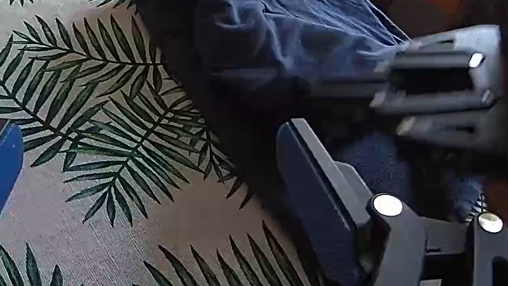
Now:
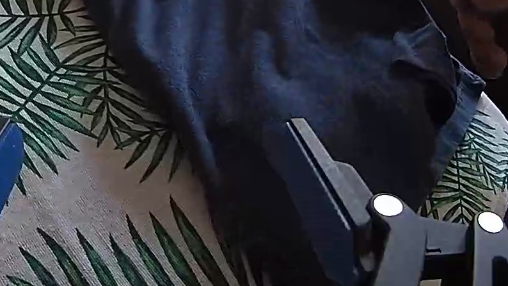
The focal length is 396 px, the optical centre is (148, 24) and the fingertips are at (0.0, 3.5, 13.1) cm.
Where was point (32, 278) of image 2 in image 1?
out of view
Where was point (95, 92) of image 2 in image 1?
[199, 134]
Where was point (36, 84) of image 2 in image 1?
[149, 125]
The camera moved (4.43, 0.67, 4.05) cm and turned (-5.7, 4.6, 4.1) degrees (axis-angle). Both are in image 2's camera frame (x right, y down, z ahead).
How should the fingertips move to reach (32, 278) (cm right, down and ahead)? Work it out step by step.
Match in image 1: out of view, so can't triangulate
Depth ~ 12.9 cm
Right of the camera ~ -4.6 cm
Down from the camera ~ 10.1 cm
Offset = (right, down, depth) - fingertips = (-4.6, 10.1, 12.9) - (0.0, 3.5, 13.1) = (-4.6, 6.6, -0.2) cm
Between the fingers? no
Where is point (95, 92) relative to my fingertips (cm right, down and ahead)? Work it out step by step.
Match in image 1: (199, 134)
Lens distortion: small
Corrected for the turn = (199, 134) rotated by (5.7, -4.6, -4.1) degrees = (172, 89)
Shift in x = 172 - 95 = 77 px
Pixels from centre = 172 - 148 = 24 px
Depth = (focal length * move right - pixels from centre * move ahead) / shift = (396 * 4.43 - 24 * 4.05) / 77 = (1754.28 - 97.2) / 77 = 1657.08 / 77 = 21.5 cm
Right of the camera = (x - centre x) * depth / focal length = (95 - 148) * 21.5 / 396 = -2.9 cm
Down from the camera = (y - centre y) * depth / focal length = (92 - 24) * 21.5 / 396 = 3.7 cm
Offset = (right, down, depth) - fingertips = (-2.9, 3.7, 21.5) - (0.0, 3.5, 13.1) = (-2.9, 0.2, 8.4) cm
Between the fingers? no
